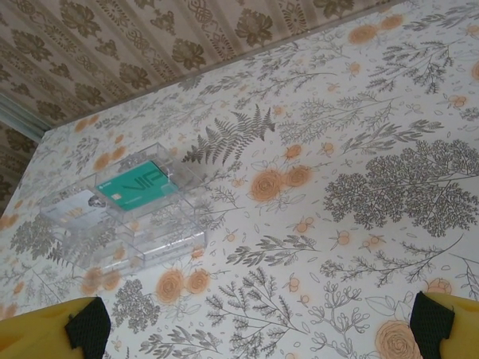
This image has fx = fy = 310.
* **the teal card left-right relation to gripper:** Left.
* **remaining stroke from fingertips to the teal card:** 28 centimetres.
